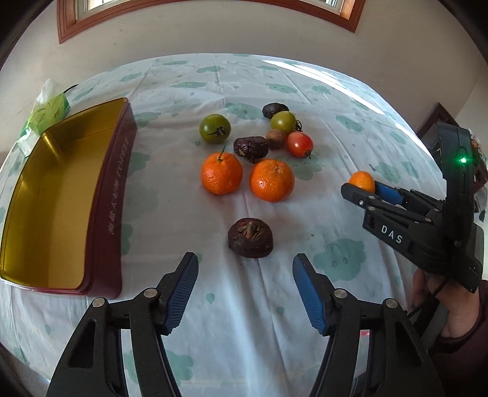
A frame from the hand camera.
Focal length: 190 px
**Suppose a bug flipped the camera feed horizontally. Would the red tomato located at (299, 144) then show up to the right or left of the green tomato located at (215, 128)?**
left

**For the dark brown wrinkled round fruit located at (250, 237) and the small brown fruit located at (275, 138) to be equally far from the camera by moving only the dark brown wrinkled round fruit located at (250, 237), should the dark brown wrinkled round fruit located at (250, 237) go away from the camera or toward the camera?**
away from the camera

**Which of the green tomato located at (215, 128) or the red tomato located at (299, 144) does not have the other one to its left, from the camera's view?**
the green tomato

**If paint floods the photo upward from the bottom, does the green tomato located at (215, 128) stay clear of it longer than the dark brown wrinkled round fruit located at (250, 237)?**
yes

